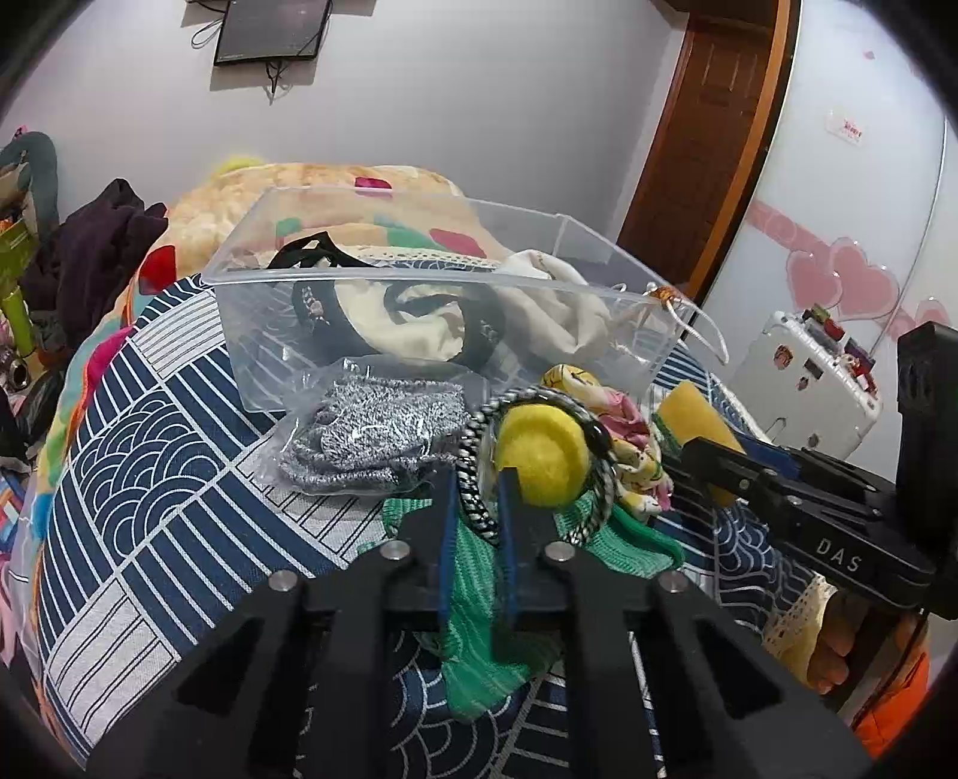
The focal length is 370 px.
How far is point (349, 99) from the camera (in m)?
1.03
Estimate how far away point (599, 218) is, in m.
2.06
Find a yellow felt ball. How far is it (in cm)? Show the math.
Location: (540, 442)
Endpoints: (496, 450), (590, 460)
Apparent size = sqrt((590 - 496)**2 + (460 - 450)**2) = 95 px
Real size ~ 3.4 cm
Depth = focal length * real size / apparent size = 370 * 3.4 / 95 = 13.2 cm
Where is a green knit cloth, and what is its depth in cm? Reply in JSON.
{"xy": [480, 675], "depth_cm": 8.5}
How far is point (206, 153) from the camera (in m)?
0.88
